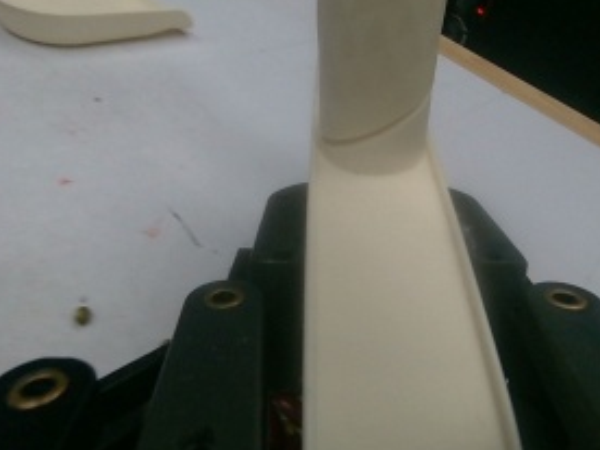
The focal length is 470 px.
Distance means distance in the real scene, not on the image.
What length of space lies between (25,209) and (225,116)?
10.8 centimetres

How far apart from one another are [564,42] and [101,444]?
181.3 cm

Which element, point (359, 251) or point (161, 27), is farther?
point (161, 27)

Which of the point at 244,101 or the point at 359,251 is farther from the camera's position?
the point at 244,101

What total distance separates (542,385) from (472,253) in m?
0.027

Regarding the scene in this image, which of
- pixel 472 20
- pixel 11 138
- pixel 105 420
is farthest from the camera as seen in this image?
pixel 472 20

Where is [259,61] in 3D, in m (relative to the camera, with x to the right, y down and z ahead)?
(-0.026, -0.106, 0.305)

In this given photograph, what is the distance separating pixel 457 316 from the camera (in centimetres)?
7.3

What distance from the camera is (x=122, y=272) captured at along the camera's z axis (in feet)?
0.558

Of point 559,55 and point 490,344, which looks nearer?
point 490,344

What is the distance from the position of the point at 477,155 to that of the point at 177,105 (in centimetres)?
17.6

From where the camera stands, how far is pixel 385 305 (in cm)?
7.6

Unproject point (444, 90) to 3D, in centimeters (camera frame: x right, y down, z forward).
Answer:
(10.6, -9.9, 33.6)

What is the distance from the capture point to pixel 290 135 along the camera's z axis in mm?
253

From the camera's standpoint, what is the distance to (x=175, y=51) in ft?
0.954

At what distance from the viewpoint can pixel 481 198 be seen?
24.8cm

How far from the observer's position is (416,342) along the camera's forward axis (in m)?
0.071

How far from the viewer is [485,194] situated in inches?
9.96

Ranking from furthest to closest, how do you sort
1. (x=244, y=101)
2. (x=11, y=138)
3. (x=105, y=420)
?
(x=244, y=101) → (x=11, y=138) → (x=105, y=420)

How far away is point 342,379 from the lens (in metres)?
0.068

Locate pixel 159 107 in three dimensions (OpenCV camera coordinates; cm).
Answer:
(-7.2, -6.0, 24.6)

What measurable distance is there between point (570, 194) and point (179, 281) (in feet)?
0.758

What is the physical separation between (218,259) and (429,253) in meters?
0.113
